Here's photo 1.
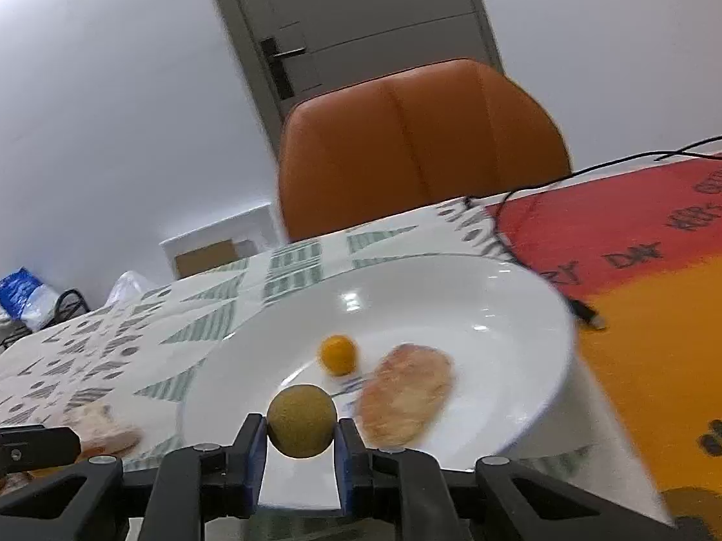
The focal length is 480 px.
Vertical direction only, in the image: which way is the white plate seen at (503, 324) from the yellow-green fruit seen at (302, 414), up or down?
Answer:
up
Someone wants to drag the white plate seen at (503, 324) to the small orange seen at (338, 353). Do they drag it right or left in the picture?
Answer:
left
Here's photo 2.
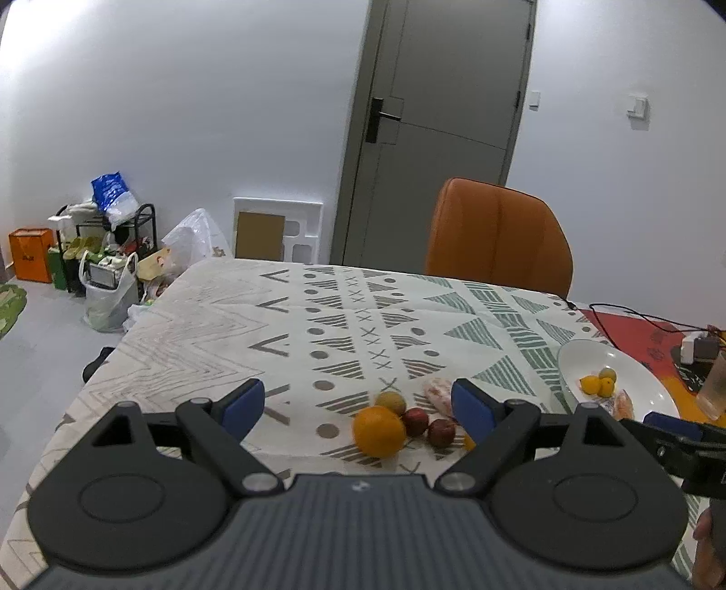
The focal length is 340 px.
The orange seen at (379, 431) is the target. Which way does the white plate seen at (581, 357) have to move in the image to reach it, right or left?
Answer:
left
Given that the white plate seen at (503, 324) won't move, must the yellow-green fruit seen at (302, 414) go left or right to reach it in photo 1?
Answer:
right
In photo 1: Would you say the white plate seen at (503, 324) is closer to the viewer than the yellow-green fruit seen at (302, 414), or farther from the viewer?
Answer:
farther
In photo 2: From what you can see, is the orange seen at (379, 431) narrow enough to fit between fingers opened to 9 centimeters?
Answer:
yes
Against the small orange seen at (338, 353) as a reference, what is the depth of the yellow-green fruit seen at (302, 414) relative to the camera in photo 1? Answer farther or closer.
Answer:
closer
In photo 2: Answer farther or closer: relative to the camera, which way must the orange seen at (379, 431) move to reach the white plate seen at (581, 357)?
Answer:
farther
